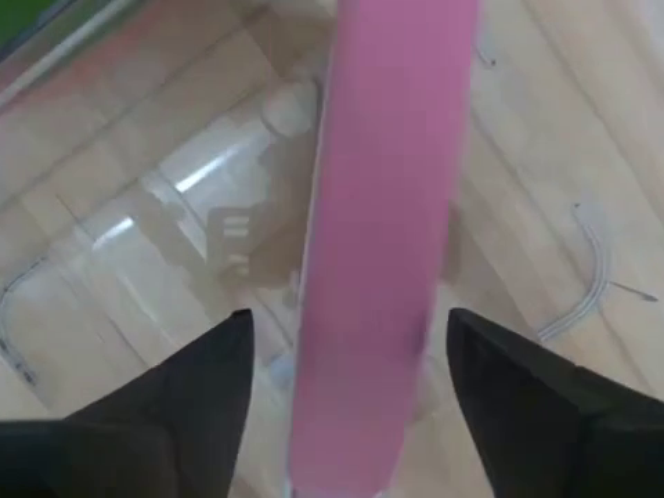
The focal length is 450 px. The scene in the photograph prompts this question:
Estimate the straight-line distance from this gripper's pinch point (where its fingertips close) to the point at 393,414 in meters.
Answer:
0.024

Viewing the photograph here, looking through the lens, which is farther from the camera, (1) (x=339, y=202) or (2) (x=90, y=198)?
(2) (x=90, y=198)

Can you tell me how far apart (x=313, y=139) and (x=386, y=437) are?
10.7 centimetres

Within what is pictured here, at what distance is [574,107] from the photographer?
0.170 metres

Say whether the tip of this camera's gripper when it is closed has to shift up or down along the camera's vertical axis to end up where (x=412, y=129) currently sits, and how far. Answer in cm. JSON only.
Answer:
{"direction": "up", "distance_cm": 4.4}

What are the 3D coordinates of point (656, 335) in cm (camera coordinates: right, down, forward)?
(13.1, 3.5, 18.6)

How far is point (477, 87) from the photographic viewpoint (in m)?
0.168

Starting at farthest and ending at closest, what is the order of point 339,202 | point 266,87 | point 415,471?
point 415,471, point 266,87, point 339,202

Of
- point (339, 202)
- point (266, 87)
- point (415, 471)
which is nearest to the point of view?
point (339, 202)

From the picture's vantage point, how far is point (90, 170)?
0.554ft

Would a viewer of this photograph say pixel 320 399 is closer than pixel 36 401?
Yes

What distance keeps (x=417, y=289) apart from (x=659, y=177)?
133 millimetres

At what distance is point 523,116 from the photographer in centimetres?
17.0

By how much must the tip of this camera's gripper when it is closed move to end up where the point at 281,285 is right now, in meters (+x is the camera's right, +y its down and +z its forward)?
(-0.026, -0.005, 0.069)

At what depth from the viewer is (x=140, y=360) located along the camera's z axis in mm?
182

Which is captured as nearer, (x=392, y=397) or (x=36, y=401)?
(x=392, y=397)

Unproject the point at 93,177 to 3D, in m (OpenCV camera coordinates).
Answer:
(-0.093, -0.028, 0.170)

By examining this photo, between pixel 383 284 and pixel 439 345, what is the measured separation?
0.093 meters

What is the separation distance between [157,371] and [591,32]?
184 mm

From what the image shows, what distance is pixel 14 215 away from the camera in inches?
6.73

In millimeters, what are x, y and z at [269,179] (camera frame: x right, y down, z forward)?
(-24, -27, 171)

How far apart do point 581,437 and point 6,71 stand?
207 mm

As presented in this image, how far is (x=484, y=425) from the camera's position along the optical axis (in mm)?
88

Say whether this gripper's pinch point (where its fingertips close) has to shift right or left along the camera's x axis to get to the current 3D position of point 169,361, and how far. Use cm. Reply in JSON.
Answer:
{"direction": "left", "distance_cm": 3.2}

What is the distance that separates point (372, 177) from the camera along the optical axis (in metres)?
0.097

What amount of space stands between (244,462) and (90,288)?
98mm

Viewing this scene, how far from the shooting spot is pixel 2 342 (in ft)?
0.589
